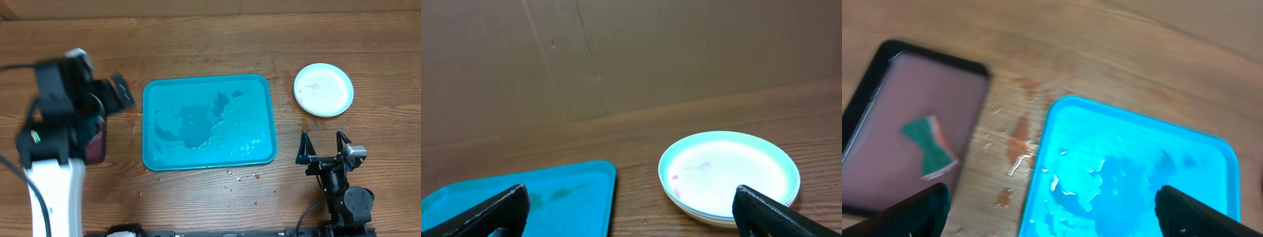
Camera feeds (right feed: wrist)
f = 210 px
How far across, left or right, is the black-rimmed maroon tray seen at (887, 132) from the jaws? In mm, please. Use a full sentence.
To line the gripper up with the black-rimmed maroon tray seen at (887, 132), it needs to move 269 mm to the left.
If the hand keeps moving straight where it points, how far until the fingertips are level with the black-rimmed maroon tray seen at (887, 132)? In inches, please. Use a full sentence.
The forward offset of the black-rimmed maroon tray seen at (887, 132) from the gripper's fingertips along the gripper's axis is 9.0 in.
